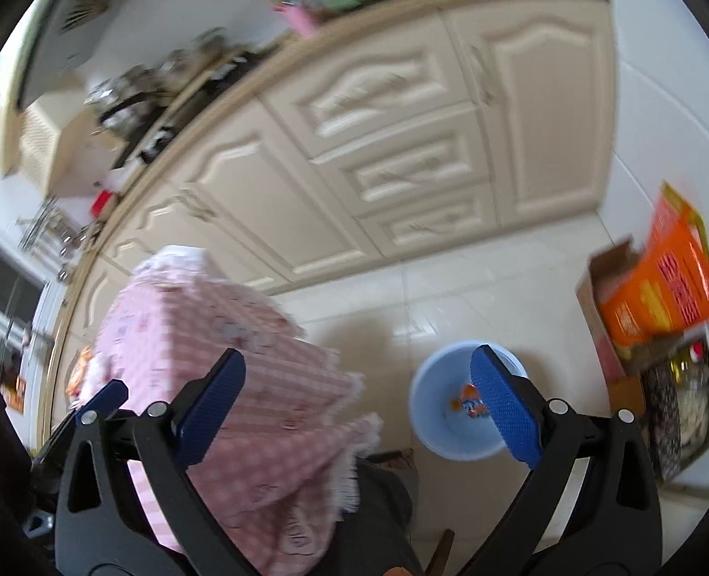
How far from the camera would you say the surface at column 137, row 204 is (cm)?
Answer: 71.9 cm
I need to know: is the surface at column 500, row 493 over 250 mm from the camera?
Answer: Yes
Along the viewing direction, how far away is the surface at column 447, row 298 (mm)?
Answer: 890 mm
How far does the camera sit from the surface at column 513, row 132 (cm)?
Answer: 50.3 cm
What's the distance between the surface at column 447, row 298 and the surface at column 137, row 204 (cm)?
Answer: 110.7 cm
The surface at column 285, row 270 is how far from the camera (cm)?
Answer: 106.8 cm
